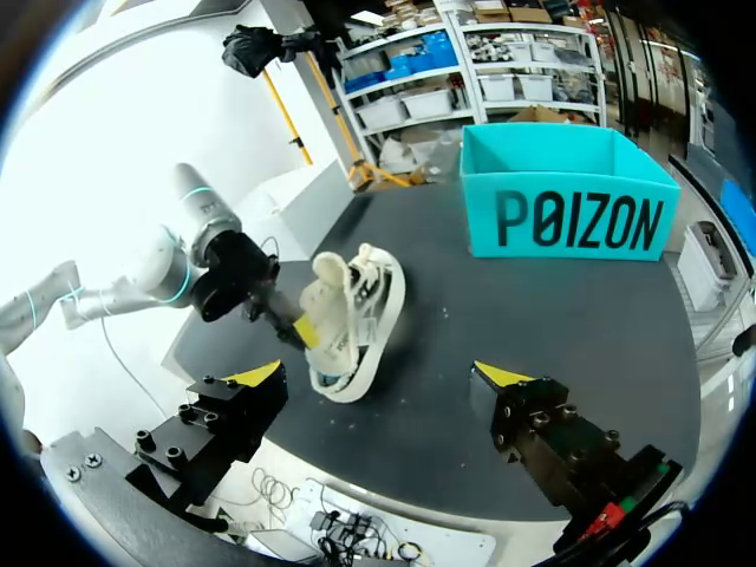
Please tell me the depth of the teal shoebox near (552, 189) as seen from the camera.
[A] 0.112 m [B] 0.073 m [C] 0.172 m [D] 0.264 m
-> [D]
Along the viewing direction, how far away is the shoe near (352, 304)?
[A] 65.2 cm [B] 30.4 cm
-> [B]
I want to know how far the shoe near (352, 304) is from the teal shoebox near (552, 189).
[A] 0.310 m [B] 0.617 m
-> [A]
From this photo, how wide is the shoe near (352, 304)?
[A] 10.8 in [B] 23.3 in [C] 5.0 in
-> [C]
